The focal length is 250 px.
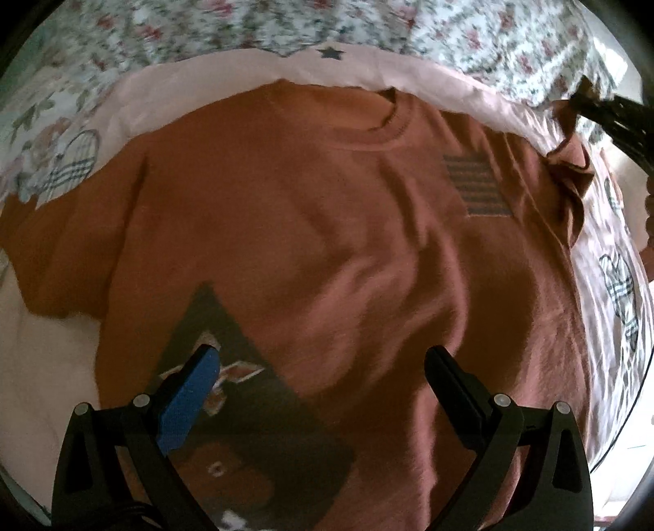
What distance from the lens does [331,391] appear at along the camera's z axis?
5.94 inches

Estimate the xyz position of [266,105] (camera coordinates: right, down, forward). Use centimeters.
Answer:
(-5.9, -18.0, 22.1)

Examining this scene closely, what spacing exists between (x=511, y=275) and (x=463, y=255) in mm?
56

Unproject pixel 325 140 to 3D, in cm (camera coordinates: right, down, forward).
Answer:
(0.3, -13.2, 22.4)

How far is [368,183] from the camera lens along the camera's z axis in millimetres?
216

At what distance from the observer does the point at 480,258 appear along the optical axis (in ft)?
0.66

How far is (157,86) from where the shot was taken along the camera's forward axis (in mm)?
226

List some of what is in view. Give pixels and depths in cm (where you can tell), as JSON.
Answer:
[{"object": "rust-brown T-shirt", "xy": [310, 228], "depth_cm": 19.4}, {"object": "floral bedspread", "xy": [449, 36]}, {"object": "pink sheet", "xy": [204, 82], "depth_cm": 23.4}]

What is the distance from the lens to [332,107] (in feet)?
0.77

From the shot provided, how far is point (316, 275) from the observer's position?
0.594 ft

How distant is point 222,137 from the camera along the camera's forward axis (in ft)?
0.68

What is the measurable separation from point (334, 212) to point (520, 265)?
19.3 cm

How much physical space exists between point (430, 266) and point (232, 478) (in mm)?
215

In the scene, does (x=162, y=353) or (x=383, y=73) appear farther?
(x=383, y=73)

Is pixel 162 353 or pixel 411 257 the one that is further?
pixel 411 257

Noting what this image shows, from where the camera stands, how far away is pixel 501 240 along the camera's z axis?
20.8 cm

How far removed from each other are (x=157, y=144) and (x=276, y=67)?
18.6 centimetres

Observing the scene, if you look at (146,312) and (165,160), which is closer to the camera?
(146,312)
